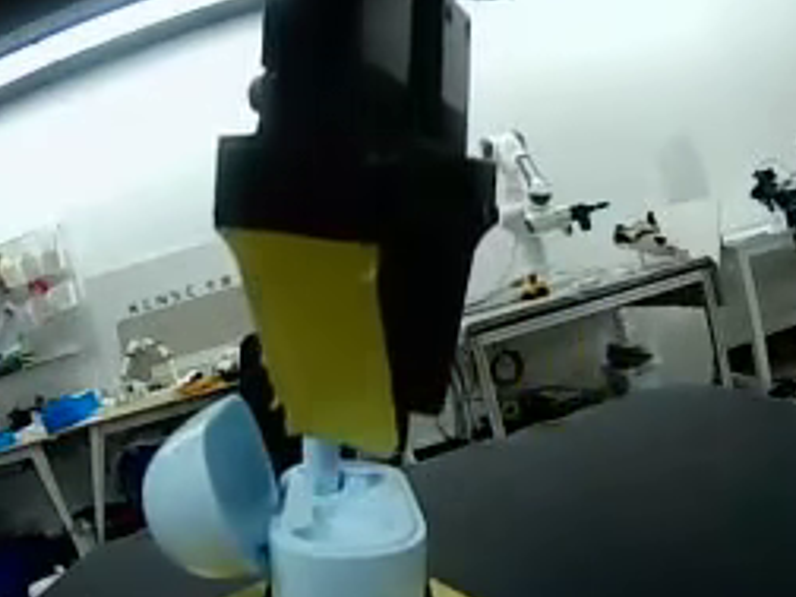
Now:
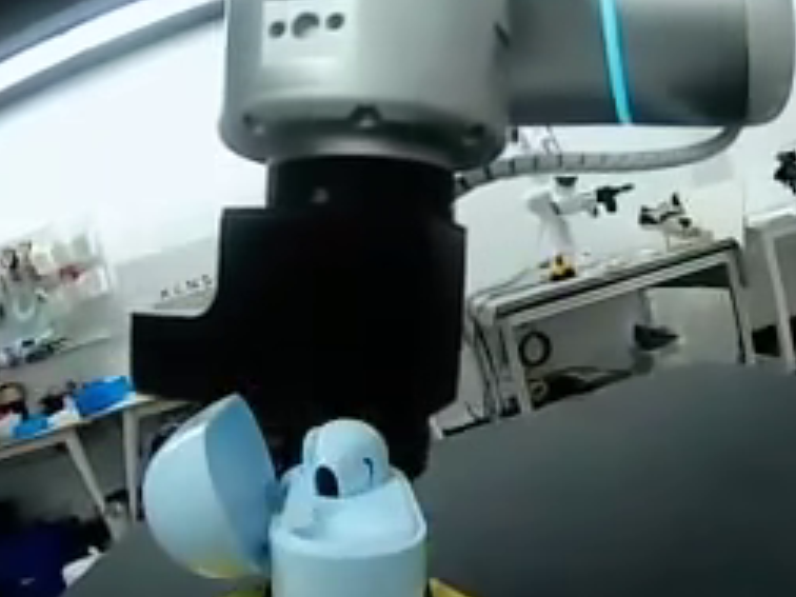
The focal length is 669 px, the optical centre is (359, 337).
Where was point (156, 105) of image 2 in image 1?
[139, 114]
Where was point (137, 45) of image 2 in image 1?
[111, 57]
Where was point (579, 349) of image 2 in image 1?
[552, 368]
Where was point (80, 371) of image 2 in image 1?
[48, 385]
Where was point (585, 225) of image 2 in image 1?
[559, 243]
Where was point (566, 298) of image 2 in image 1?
[541, 316]
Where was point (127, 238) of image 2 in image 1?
[97, 252]
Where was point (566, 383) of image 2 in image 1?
[540, 403]
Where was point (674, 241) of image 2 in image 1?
[649, 259]
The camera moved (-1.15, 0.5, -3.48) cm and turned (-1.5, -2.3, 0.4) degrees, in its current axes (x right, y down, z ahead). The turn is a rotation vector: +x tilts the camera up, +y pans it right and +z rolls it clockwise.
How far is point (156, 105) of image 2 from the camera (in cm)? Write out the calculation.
In image 1: (139, 114)
Lens distortion: too large to triangulate
Depth ≈ 320.3 cm
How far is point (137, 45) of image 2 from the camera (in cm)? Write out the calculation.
In image 1: (111, 57)
Lens distortion: too large to triangulate
Depth ≈ 318.0 cm
